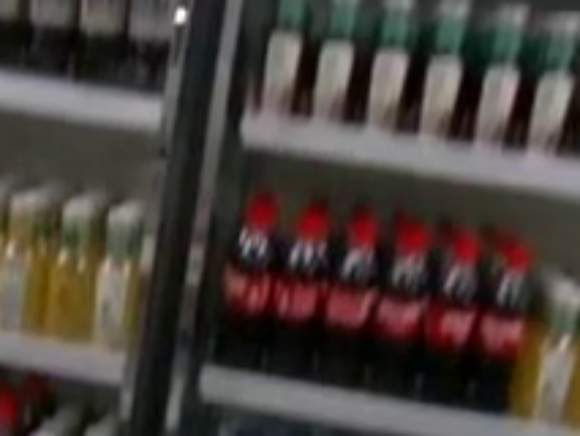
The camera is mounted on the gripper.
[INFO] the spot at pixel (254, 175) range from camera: 122.3 centimeters
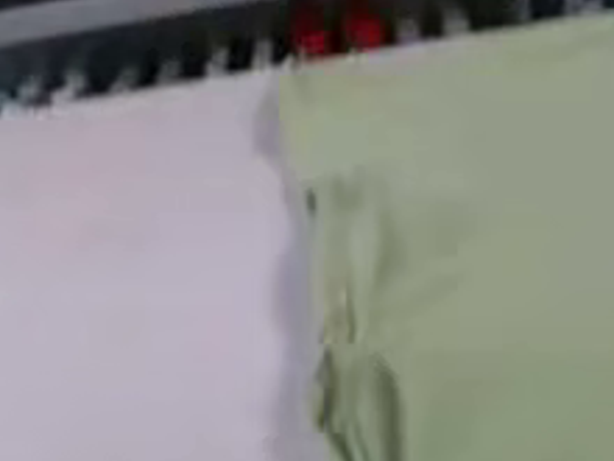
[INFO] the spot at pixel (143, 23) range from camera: 154.0 centimeters
